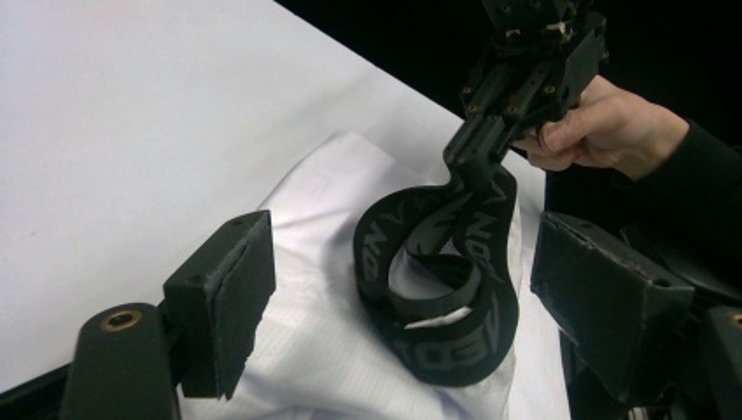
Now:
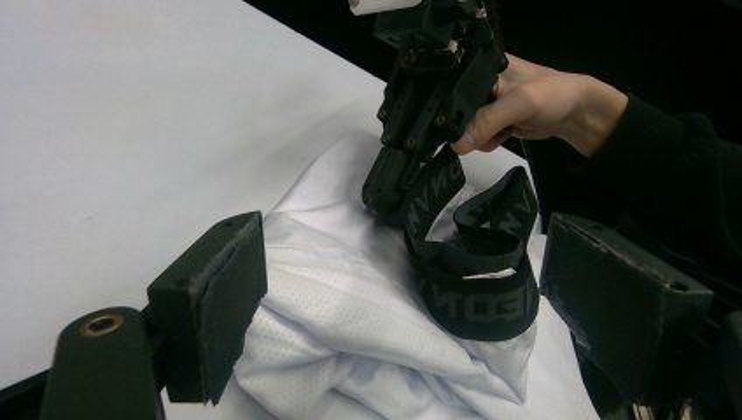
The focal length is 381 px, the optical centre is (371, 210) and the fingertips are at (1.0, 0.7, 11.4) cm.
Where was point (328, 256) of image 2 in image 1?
[294, 287]
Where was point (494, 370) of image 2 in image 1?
[470, 414]
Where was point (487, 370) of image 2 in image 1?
[461, 417]
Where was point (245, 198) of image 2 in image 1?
[215, 209]
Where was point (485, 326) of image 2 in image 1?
[444, 374]
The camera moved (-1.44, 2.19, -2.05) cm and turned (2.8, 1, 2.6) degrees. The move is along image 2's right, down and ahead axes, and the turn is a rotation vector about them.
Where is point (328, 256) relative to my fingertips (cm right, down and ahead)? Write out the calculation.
Same point in image 1: (294, 287)
Lens distortion: small
With the camera's turn undone = (294, 287) rotated by (-2.8, -1, -2.6) degrees = (290, 311)
Disparity in y = 311 - 256 = 55 px
Pixels from centre = 311 - 210 = 101 px
Depth = (focal length · move down - pixels from centre · move ahead) / disparity = (381 · 2.19 - 101 · (-2.05)) / 55 = (834.39 - (-207.05)) / 55 = 1041.44 / 55 = 18.9 cm
Right of the camera = (x - centre x) · depth / focal length = (328 - 371) · 18.9 / 381 = -2.1 cm
Down from the camera = (y - centre y) · depth / focal length = (256 - 210) · 18.9 / 381 = 2.3 cm
Offset = (right, down, depth) - fingertips = (-2.1, 2.3, 18.9) - (1.0, 0.7, 11.4) = (-3.1, 1.6, 7.5) cm
Is that point where the fingertips would close? no
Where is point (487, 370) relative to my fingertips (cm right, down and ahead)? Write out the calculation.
Same point in image 1: (461, 417)
Lens distortion: small
With the camera's turn undone = (461, 417) rotated by (-2.8, -1, -2.6) degrees = (466, 437)
Disparity in y = 437 - 370 = 67 px
Pixels from centre = 437 - 210 = 227 px
Depth = (focal length · move down - pixels from centre · move ahead) / disparity = (381 · 2.19 - 227 · (-2.05)) / 67 = (834.39 - (-465.35)) / 67 = 1299.74 / 67 = 19.4 cm
Right of the camera = (x - centre x) · depth / focal length = (487 - 371) · 19.4 / 381 = 5.9 cm
Down from the camera = (y - centre y) · depth / focal length = (370 - 210) · 19.4 / 381 = 8.1 cm
Offset = (right, down, depth) - fingertips = (5.9, 8.1, 19.4) - (1.0, 0.7, 11.4) = (4.9, 7.4, 8.0) cm
Is that point where the fingertips would close? no
